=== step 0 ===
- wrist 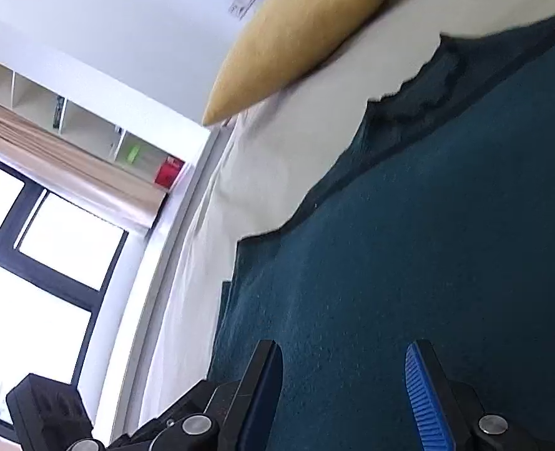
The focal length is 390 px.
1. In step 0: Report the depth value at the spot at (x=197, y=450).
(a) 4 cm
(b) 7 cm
(b)
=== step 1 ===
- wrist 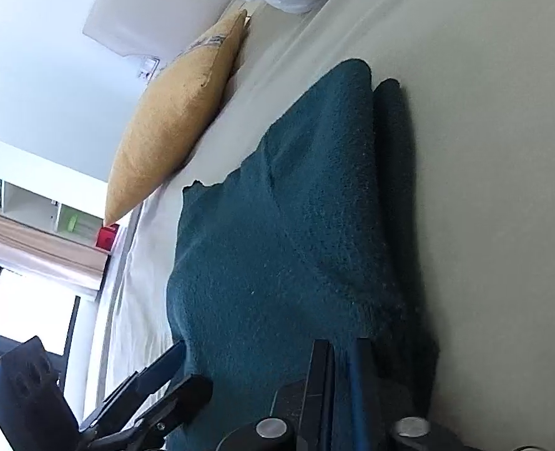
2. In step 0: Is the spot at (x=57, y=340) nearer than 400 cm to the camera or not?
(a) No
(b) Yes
(b)
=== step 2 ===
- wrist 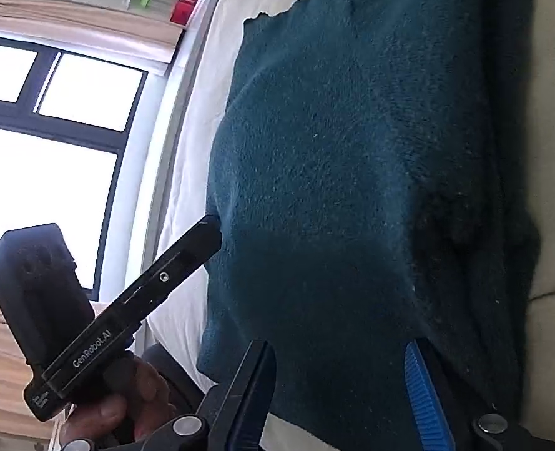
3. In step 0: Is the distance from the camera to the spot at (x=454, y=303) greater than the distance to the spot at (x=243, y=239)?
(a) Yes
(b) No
(b)
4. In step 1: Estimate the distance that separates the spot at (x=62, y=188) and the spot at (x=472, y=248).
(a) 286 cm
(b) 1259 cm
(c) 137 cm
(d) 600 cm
(a)
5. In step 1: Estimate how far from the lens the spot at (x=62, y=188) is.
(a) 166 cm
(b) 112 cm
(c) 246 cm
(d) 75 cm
(c)
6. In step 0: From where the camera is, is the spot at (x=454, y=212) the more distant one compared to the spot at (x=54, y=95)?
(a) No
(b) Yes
(a)
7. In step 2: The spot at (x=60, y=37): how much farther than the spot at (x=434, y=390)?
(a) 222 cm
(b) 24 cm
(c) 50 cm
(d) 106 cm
(a)
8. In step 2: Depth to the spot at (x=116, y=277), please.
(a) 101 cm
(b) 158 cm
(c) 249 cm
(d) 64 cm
(c)
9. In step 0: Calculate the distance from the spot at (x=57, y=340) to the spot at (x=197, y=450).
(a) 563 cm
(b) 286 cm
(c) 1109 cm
(b)
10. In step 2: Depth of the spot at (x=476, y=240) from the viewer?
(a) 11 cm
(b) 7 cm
(a)
